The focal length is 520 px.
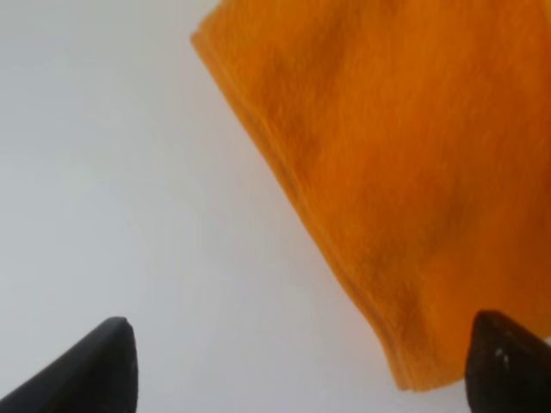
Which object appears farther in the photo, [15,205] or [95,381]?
[15,205]

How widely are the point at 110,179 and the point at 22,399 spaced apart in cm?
15.6

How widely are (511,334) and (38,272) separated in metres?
0.199

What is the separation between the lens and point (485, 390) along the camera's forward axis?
0.102 meters

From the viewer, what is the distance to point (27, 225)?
22.9 centimetres

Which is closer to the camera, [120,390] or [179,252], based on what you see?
[120,390]

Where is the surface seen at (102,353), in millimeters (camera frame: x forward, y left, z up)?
(93, 31, -26)

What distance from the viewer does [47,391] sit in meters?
0.079

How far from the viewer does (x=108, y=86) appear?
0.722ft

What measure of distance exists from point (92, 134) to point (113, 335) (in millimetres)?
143

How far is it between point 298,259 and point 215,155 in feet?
0.185

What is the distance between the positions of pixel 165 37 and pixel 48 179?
0.079m

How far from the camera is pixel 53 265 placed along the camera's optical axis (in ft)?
0.755

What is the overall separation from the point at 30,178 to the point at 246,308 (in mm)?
108

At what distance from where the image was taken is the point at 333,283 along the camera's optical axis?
0.730 ft

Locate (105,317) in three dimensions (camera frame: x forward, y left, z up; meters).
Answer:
(0.230, 0.074, -0.050)

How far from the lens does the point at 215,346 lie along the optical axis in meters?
0.228

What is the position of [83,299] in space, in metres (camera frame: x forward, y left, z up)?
(0.230, 0.083, -0.042)

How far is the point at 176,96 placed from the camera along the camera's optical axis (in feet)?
0.717

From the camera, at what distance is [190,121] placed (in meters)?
0.220
